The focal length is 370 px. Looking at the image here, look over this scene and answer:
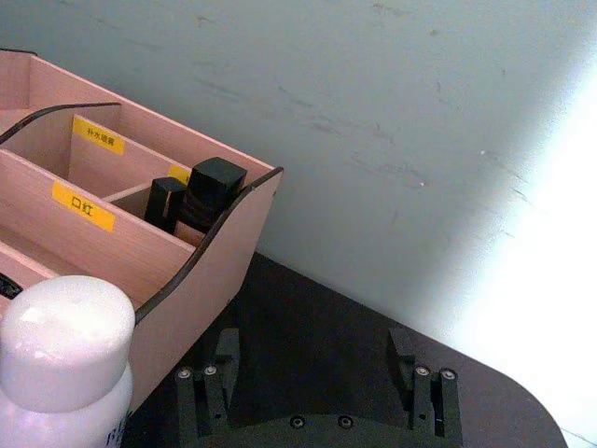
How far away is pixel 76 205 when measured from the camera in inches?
9.51

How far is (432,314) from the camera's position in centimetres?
42.7

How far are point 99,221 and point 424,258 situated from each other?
0.32 metres

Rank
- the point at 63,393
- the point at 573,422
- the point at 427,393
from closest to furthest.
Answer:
the point at 63,393 → the point at 427,393 → the point at 573,422

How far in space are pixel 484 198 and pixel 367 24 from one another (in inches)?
8.03

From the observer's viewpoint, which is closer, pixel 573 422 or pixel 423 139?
pixel 423 139

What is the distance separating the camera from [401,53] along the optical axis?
34.3cm

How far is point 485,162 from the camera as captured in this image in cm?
35.6

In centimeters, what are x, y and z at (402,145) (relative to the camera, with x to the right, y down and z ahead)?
(10.8, -8.0, 37.2)

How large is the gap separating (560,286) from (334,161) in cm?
26.8

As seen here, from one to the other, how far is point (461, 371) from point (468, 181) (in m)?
0.20

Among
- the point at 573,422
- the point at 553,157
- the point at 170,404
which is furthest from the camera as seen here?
the point at 573,422

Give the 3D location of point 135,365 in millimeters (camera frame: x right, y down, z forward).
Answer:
(-89, 79, 203)

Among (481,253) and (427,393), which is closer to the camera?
(427,393)

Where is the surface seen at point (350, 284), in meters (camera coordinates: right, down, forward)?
(0.066, 0.073, 0.444)

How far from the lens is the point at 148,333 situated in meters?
0.20

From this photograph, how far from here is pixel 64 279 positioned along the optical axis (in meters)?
0.12

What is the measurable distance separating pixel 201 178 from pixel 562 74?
1.043 ft

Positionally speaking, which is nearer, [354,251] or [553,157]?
[553,157]

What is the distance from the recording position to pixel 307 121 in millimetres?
391

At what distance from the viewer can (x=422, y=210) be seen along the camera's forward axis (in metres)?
0.39

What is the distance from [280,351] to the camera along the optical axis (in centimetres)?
32.2

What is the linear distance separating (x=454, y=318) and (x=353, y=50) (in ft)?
1.02
